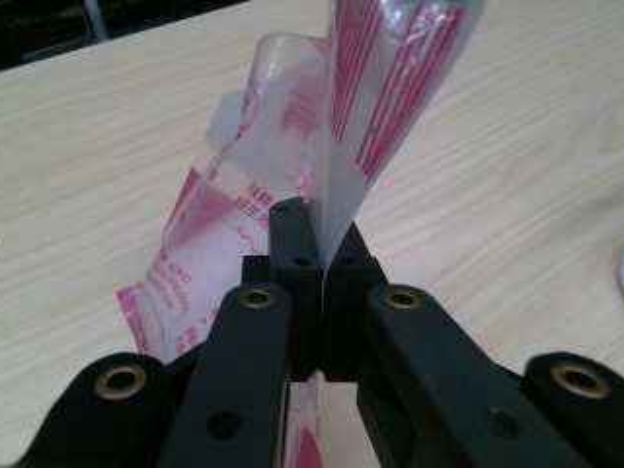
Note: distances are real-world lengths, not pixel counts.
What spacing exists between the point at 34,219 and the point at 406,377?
278 millimetres

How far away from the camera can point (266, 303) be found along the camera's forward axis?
0.244ft

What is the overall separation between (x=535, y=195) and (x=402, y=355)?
0.868 ft

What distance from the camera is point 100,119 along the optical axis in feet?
1.066

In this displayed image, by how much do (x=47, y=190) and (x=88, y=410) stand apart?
0.907 ft

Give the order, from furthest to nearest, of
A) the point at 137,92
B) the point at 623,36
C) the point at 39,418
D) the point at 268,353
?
the point at 623,36, the point at 137,92, the point at 39,418, the point at 268,353

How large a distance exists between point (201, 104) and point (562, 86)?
0.987 feet

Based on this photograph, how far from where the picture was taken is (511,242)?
263 millimetres

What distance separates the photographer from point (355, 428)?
19.3 centimetres

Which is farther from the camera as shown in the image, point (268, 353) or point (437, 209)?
point (437, 209)

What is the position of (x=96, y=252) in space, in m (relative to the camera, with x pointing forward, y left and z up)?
(0.245, 0.130, -0.011)

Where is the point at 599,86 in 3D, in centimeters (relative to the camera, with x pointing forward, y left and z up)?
(37.1, -23.8, 12.3)

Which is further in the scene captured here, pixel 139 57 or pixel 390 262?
pixel 139 57

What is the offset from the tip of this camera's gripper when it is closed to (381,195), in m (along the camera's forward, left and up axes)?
(0.171, -0.044, 0.027)

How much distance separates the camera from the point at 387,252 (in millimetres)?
254

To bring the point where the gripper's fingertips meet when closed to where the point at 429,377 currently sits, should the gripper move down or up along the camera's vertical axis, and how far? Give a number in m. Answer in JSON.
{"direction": "down", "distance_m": 0.017}

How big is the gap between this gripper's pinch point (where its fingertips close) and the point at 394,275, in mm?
141

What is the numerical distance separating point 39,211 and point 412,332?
0.277m

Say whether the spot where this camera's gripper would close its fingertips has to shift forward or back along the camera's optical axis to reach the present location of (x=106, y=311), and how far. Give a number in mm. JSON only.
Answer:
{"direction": "forward", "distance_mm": 110}

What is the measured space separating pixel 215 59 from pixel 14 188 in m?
0.206

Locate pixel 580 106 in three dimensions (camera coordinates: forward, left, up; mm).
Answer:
(353, -212, 102)

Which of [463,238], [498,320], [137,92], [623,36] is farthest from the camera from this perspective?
[623,36]

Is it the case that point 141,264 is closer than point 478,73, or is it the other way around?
point 141,264

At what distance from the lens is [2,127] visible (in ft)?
1.036

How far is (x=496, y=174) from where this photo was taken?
11.80 inches

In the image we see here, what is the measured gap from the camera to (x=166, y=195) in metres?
0.275

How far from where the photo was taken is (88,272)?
23.6 centimetres
